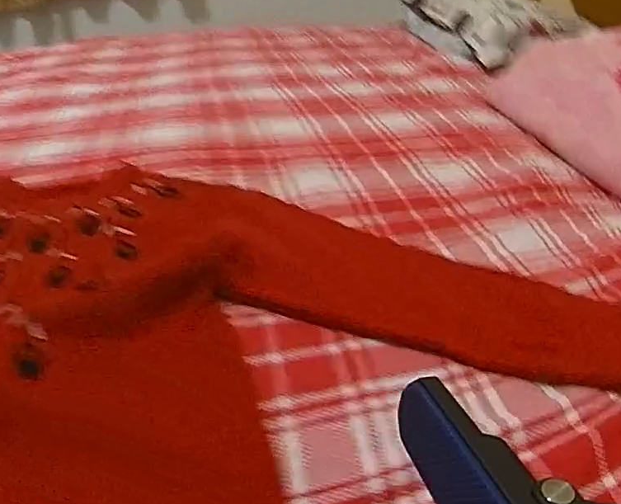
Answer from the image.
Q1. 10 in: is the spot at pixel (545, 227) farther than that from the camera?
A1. yes

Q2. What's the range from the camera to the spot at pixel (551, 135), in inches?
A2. approx. 26 in

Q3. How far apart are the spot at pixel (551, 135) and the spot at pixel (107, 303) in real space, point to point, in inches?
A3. approx. 25 in

